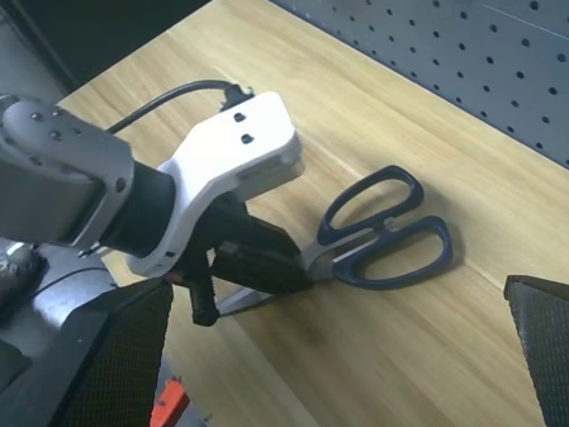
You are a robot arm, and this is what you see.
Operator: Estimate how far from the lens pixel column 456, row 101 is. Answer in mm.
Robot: The camera is 384 mm from pixel column 456, row 101.
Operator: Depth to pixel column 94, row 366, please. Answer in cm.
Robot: Maybe 6.9 cm.
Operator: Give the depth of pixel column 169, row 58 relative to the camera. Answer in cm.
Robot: 52.8 cm, roughly.
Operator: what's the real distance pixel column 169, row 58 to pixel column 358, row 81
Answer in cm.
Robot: roughly 21.2 cm
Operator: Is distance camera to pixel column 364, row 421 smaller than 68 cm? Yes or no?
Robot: Yes
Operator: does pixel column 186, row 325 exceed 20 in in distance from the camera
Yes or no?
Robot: No
